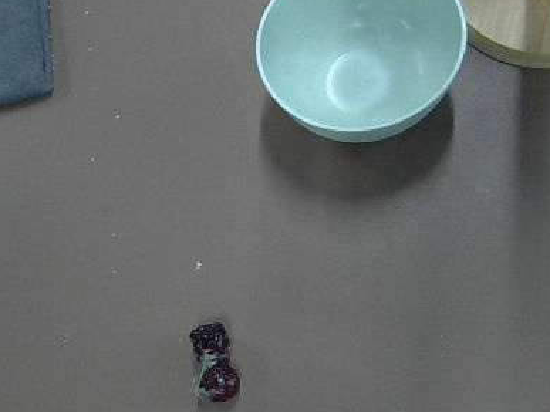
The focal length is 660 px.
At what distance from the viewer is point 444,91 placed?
0.403 metres

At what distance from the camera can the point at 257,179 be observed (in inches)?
18.43

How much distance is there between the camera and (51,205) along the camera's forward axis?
0.495 metres

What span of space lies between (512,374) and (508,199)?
0.371ft

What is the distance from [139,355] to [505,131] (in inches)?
11.39

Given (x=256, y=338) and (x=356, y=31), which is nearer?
(x=256, y=338)

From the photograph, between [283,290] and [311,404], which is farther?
[283,290]

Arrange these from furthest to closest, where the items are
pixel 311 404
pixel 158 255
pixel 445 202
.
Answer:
pixel 158 255 > pixel 445 202 > pixel 311 404

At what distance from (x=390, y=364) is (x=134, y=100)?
27.6 centimetres

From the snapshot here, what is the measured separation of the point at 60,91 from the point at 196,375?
0.833 ft

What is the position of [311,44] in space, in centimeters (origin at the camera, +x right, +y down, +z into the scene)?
(2.6, -11.3, 46.9)

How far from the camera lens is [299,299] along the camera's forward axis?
43.2 cm

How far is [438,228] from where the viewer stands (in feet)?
1.409

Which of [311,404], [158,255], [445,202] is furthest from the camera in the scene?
[158,255]

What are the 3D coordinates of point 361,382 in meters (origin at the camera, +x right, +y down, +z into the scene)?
(0.054, 0.111, 0.405)

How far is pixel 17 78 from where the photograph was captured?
1.734ft

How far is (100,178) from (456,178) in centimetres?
25.7

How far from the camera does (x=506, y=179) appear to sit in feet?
1.416

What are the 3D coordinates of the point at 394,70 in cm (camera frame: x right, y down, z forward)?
(8.3, -9.4, 46.4)

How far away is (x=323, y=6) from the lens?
1.526 ft

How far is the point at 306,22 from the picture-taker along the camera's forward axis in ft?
1.523

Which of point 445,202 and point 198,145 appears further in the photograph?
point 198,145

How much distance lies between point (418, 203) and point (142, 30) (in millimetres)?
260
